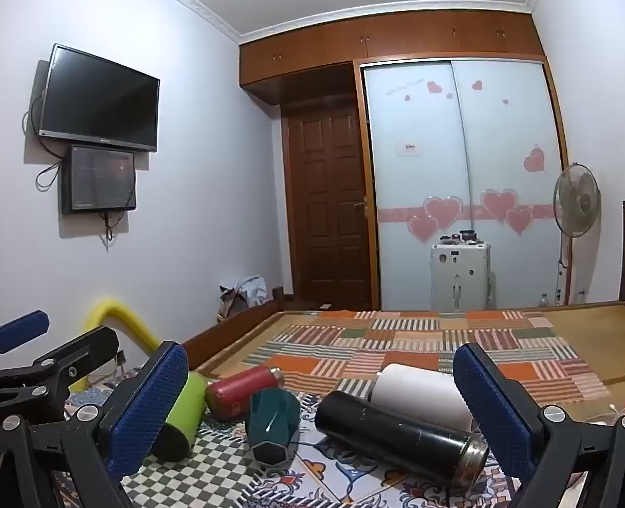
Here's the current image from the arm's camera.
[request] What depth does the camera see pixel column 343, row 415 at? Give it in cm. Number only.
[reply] 33.6
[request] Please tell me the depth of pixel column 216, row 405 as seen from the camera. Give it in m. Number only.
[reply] 0.412
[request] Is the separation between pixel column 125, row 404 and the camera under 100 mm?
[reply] Yes.
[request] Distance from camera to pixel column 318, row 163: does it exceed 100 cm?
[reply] Yes.
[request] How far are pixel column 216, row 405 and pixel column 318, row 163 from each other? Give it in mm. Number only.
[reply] 2828
